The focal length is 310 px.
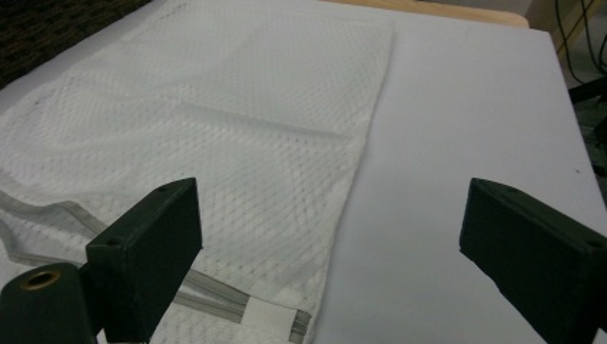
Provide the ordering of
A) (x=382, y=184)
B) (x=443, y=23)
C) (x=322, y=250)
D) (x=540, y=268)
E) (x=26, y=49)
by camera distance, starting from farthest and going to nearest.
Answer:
1. (x=443, y=23)
2. (x=26, y=49)
3. (x=382, y=184)
4. (x=322, y=250)
5. (x=540, y=268)

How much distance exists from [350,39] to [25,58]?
0.312m

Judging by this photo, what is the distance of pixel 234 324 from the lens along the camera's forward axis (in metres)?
0.151

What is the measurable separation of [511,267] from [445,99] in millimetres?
209

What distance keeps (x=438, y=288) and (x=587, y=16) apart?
1457 millimetres

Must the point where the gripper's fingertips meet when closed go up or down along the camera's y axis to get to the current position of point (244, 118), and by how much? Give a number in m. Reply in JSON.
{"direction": "up", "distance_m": 0.048}

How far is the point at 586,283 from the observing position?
2.41 inches

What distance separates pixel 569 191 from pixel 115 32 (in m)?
0.439

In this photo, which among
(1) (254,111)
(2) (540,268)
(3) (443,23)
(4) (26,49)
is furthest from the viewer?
(3) (443,23)

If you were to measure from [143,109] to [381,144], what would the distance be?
191 millimetres

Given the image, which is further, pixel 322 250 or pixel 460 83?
pixel 460 83

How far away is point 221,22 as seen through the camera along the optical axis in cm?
35.3

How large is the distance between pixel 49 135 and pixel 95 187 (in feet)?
0.248

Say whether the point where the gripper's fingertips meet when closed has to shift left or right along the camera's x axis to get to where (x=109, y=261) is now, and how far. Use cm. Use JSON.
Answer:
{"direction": "left", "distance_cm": 4.7}

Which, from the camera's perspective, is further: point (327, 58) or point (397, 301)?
point (327, 58)

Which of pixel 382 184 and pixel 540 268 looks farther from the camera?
pixel 382 184

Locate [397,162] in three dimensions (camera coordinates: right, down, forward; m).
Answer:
(0.065, -0.006, 0.215)

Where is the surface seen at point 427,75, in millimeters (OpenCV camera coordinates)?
(112, -87, 280)

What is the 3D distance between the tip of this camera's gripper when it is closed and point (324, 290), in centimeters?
7.3

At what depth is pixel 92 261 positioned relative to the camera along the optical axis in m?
0.062

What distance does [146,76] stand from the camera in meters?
0.283

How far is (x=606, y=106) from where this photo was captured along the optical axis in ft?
3.481

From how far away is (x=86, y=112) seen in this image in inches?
9.91

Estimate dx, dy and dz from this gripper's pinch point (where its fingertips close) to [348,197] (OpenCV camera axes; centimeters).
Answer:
(2.0, 1.0, 8.5)

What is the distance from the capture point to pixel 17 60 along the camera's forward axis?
0.933ft

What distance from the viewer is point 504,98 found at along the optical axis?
0.258m

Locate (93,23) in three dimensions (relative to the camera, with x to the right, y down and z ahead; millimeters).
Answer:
(-230, -163, 339)
